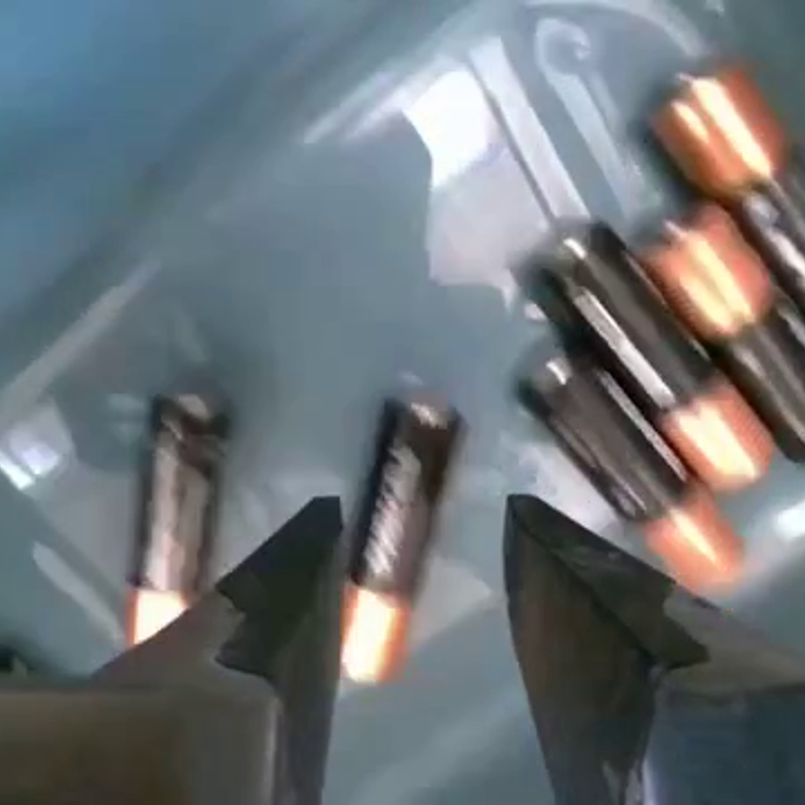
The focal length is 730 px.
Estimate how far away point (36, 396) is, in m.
0.12
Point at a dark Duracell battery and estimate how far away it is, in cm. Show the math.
Position in the image: (421, 425)
Endpoints: (357, 681), (427, 401)
Size in the image = √((427 - 357)² + (681 - 401)²) = 289 px
Real size ≈ 4.9 cm
Distance = focal length · real size / size in the image = 730 · 4.9 / 289 = 12.4 cm
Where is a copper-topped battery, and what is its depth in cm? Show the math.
Position in the image: (705, 267)
Endpoints: (719, 361), (786, 313)
Size in the image = √((786 - 719)² + (361 - 313)²) = 82 px
Real size ≈ 1.2 cm
Distance = focal length · real size / size in the image = 730 · 1.2 / 82 = 10.7 cm
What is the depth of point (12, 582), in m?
0.13
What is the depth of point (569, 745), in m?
0.08
